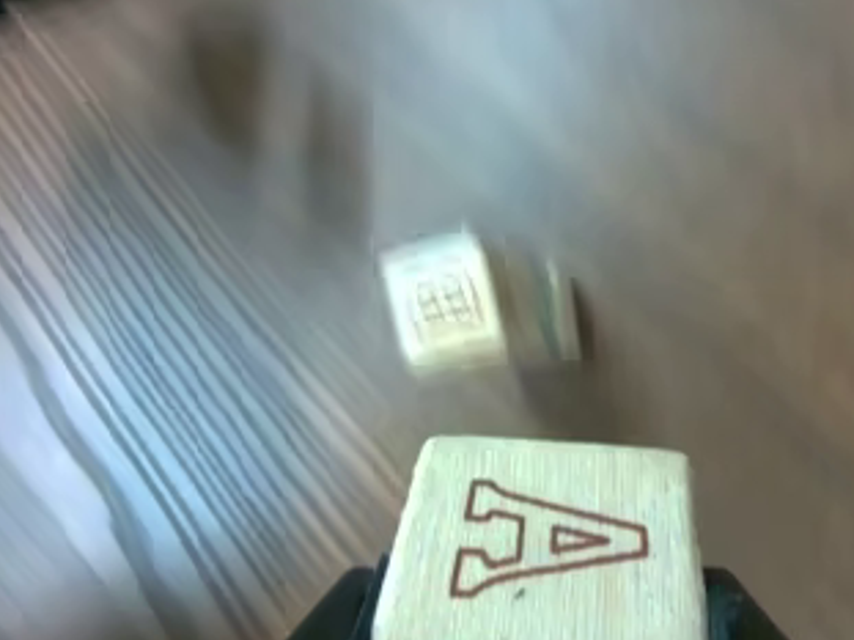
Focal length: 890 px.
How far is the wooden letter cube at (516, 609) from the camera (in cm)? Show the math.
Actual span: about 3.0 cm
Edge pixels: (377, 609), (704, 609)
Apparent span = 704 - 377 = 327 px
Depth = focal length * actual span / apparent span = 890 * 3.0 / 327 = 8.2 cm
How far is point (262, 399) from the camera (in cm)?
38.1
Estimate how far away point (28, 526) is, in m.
0.401
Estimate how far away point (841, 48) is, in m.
0.341
